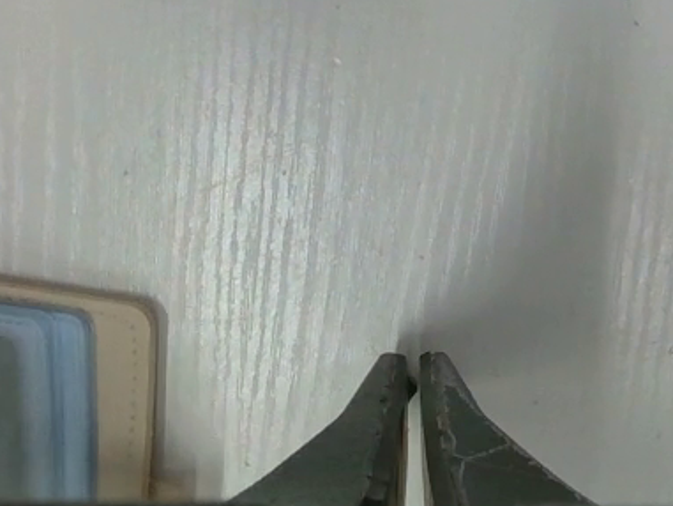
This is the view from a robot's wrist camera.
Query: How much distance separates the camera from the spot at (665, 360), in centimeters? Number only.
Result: 14.0
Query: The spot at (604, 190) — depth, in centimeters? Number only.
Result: 13.6
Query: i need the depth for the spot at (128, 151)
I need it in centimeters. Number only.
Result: 15.6
